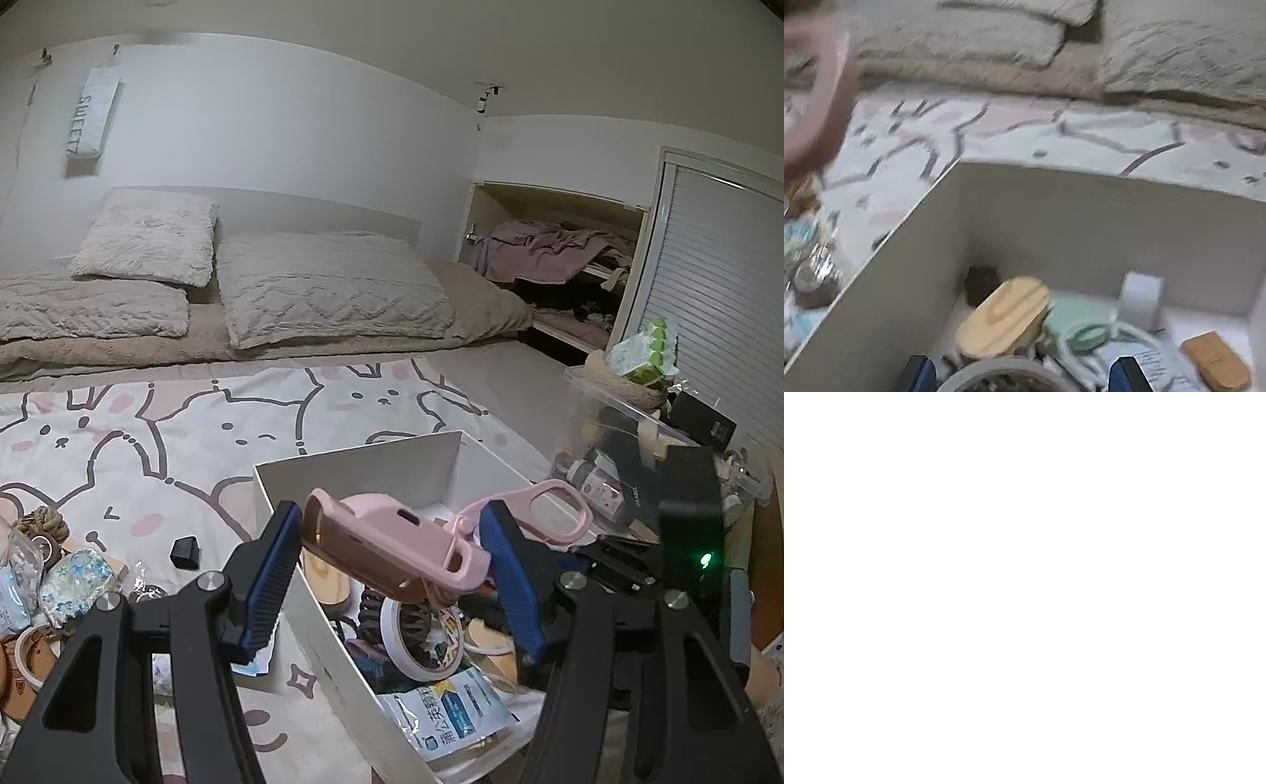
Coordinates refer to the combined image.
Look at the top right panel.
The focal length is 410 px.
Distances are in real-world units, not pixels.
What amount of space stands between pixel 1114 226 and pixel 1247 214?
10.5 centimetres

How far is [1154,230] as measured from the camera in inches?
11.83

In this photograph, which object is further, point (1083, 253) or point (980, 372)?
point (1083, 253)

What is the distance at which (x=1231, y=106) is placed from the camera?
737 millimetres

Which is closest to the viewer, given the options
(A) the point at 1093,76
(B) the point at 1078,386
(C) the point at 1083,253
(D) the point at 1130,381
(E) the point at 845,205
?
(D) the point at 1130,381

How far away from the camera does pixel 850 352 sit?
185mm

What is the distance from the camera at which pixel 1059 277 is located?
1.114ft

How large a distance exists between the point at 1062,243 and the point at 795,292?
0.236 m

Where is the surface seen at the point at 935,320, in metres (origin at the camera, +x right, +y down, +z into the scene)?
(-0.068, 0.092, 0.288)

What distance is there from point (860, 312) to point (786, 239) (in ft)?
0.777

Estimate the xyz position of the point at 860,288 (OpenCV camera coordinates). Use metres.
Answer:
(-0.086, 0.046, 0.195)

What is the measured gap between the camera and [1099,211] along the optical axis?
1.003ft

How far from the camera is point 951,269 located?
31.5 cm

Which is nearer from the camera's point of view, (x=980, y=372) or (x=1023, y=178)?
(x=980, y=372)

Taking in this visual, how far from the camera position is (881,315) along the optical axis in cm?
21.5

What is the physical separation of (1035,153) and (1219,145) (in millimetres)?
308

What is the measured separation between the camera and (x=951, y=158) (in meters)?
0.566
